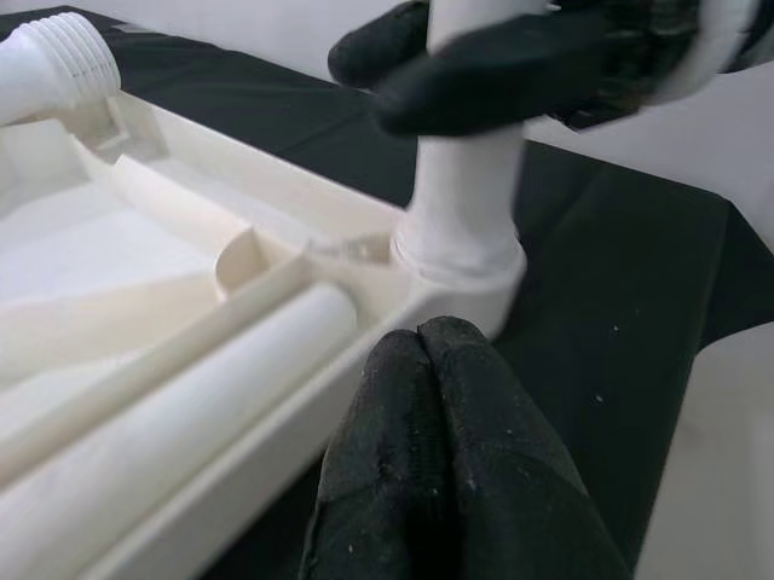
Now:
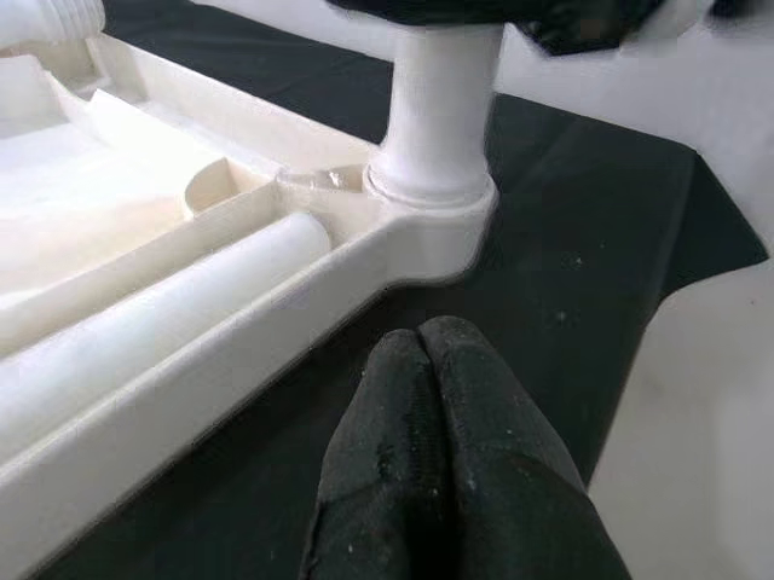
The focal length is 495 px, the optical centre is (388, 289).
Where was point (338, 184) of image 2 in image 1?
[366, 255]
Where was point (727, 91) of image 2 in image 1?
[762, 142]
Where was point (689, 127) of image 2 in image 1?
[723, 178]
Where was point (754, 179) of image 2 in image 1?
out of view
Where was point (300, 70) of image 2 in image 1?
[323, 117]
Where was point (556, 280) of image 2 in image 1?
[592, 351]
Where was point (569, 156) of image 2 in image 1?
[597, 208]
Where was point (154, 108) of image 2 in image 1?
[179, 162]
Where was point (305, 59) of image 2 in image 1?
[328, 106]
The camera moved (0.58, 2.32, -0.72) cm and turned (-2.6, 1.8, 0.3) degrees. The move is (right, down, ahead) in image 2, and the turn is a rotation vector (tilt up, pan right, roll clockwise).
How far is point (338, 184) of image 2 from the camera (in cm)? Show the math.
In image 1: (366, 255)
Lens distortion: small
With the camera's turn undone = (366, 255) rotated by (2.6, -1.8, -0.3) degrees = (350, 232)
Shift in y = 232 - 184 = 48 px
Pixels from centre = 232 - 289 = -57 px
Depth = (focal length × move down - pixels from centre × move ahead) / shift = (495 × 2.32 - (-57) × (-0.72)) / 48 = (1148.4 - 41.04) / 48 = 1107.36 / 48 = 23.1 cm
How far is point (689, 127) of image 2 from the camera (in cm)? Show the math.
In image 1: (723, 178)
Lens distortion: small
With the camera's turn undone = (723, 178) rotated by (2.6, -1.8, -0.3) degrees = (704, 155)
Shift in y = 155 - 127 = 28 px
Pixels from centre = 155 - 289 = -134 px
Depth = (focal length × move down - pixels from centre × move ahead) / shift = (495 × 2.32 - (-134) × (-0.72)) / 28 = (1148.4 - 96.48) / 28 = 1051.92 / 28 = 37.6 cm
